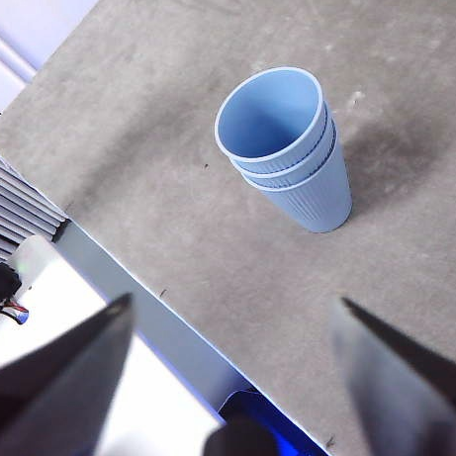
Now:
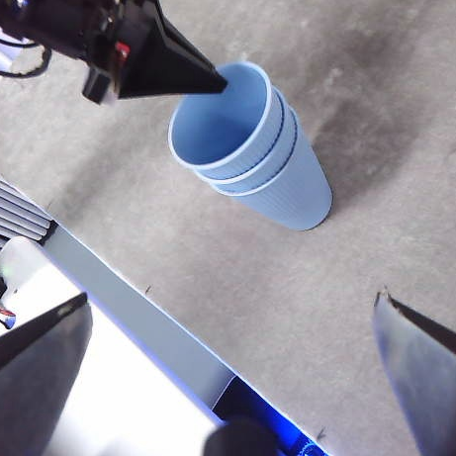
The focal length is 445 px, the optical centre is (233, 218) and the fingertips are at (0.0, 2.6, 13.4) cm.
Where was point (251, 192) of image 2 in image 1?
[284, 189]
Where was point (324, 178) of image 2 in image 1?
[348, 188]
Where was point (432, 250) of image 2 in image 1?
[447, 268]
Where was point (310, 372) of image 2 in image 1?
[321, 380]
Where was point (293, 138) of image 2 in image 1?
[331, 144]
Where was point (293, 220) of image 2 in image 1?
[314, 224]
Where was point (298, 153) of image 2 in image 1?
[332, 159]
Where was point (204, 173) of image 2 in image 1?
[243, 166]
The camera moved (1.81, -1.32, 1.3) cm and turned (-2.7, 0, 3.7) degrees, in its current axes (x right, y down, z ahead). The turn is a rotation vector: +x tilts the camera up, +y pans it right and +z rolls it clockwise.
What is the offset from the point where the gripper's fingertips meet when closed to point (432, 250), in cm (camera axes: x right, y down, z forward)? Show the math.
Same point in image 1: (447, 268)
Lens distortion: small
Without the rotation = (447, 268) rotated by (2.7, 0, -3.7) degrees = (448, 233)
Disparity in y = 233 - 250 = -17 px
Pixels from centre = 233 - 218 = 15 px
Depth = (focal length * move down - pixels from centre * move ahead) / disparity = (445 * (-1.32) - 15 * 1.3) / (-17) = (-587.4 - 19.5) / (-17) = -606.9 / (-17) = 35.7 cm
Right of the camera = (x - centre x) * depth / focal length = (432 - 233) * 35.7 / 445 = 16.0 cm
Down from the camera = (y - centre y) * depth / focal length = (250 - 218) * 35.7 / 445 = 2.6 cm
From the fingertips = (right, down, depth) - fingertips = (16.0, 2.6, 35.7) - (0.0, 2.6, 13.4) = (16.0, 0.0, 22.3) cm
Between the fingers? no
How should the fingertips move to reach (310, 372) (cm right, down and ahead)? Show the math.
Same point in image 1: (321, 380)
Lens distortion: small
Without the rotation = (321, 380) rotated by (2.7, 0, -3.7) degrees = (329, 351)
Disparity in y = 351 - 372 = -21 px
Pixels from centre = 351 - 218 = 133 px
Depth = (focal length * move down - pixels from centre * move ahead) / disparity = (445 * (-1.32) - 133 * 1.3) / (-21) = (-587.4 - 172.9) / (-21) = -760.3 / (-21) = 36.2 cm
Right of the camera = (x - centre x) * depth / focal length = (310 - 233) * 36.2 / 445 = 6.3 cm
Down from the camera = (y - centre y) * depth / focal length = (372 - 218) * 36.2 / 445 = 12.5 cm
From the fingertips = (right, down, depth) - fingertips = (6.3, 12.5, 36.2) - (0.0, 2.6, 13.4) = (6.3, 9.9, 22.8) cm
Between the fingers? no
